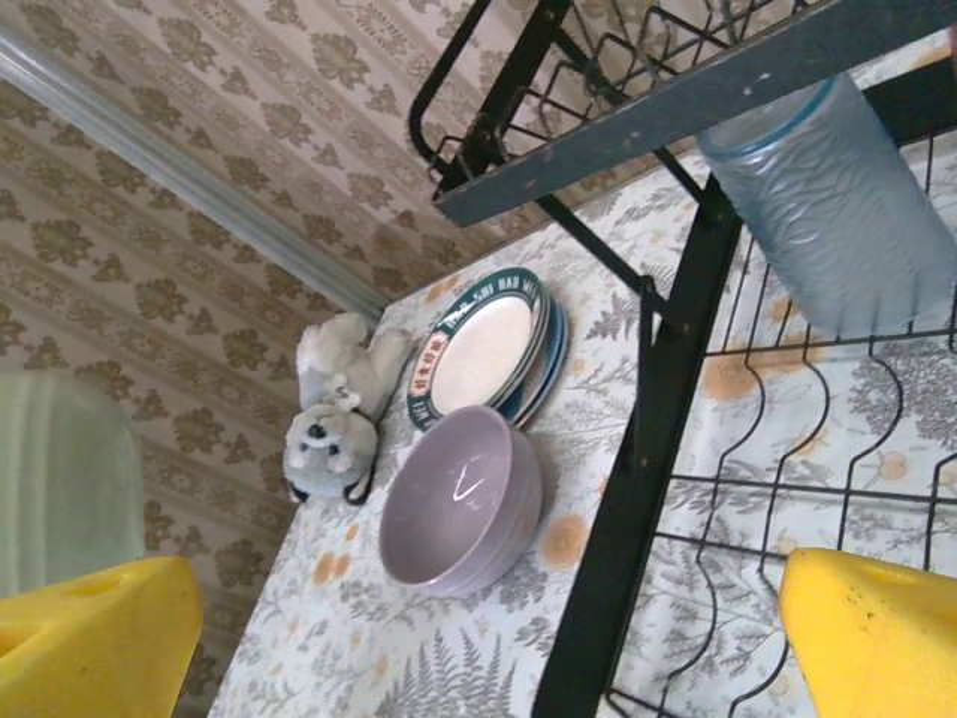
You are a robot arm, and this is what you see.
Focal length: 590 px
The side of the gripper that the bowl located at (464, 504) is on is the left.
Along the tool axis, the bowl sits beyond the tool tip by 13.6 inches.
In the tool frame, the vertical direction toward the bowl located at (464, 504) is down.
